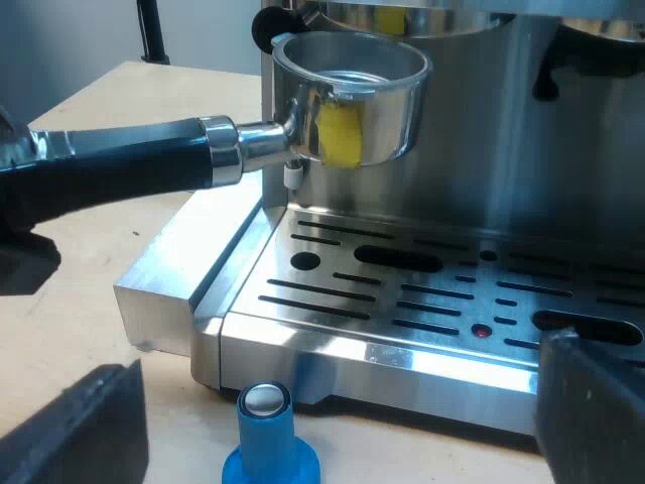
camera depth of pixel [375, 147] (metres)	0.23
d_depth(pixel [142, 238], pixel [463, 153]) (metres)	0.12
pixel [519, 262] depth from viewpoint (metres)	0.38
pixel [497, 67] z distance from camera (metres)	0.35
